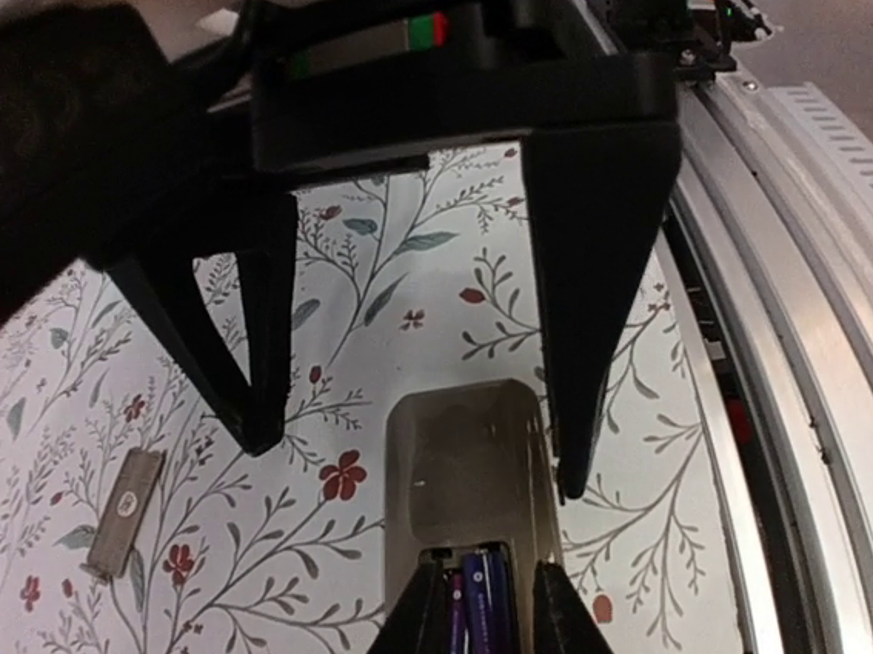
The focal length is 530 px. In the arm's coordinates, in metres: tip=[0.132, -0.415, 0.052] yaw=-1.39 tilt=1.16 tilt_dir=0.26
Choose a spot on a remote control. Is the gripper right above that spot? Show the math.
Remote control: at (125, 513)
Spot straight below the gripper: (520, 615)
Gap right in the image ≈ -0.158 m
Gap up in the image ≈ 0.026 m
Image right, in the arm's axes = (cos(yaw), sin(yaw)) = (cos(-1.39), sin(-1.39)) = (0.180, -0.984)
Image up, in the arm's axes = (-sin(yaw), cos(yaw)) = (0.984, 0.180)
Move = gap right × image right + gap up × image up = -0.158 × (0.180, -0.984) + 0.026 × (0.984, 0.180) = (-0.003, 0.160) m
Goal = tip + move = (0.132, -0.415) + (-0.003, 0.160) = (0.129, -0.255) m
Distance to move = √((-0.003)² + 0.160²) = 0.160 m
Lined up (within 0.02 m)? 0.160 ≥ 0.02, so no
